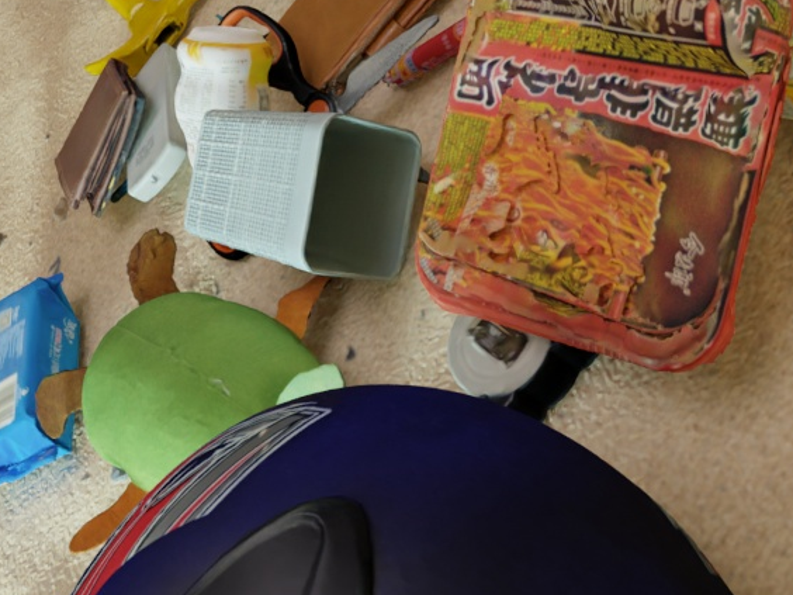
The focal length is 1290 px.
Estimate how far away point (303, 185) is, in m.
0.725
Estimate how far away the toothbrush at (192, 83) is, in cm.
97.8
